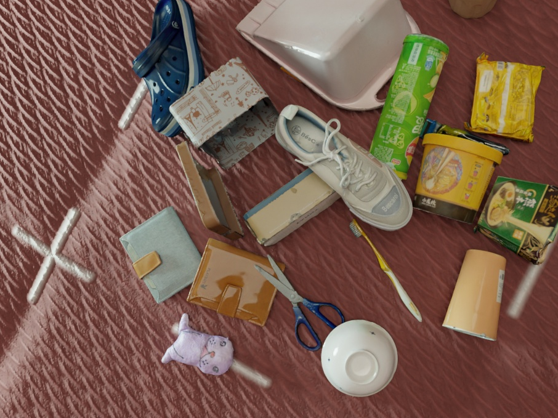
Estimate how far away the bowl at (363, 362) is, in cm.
84.8
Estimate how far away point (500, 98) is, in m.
0.87
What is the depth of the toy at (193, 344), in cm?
89.8
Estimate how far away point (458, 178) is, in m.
0.80
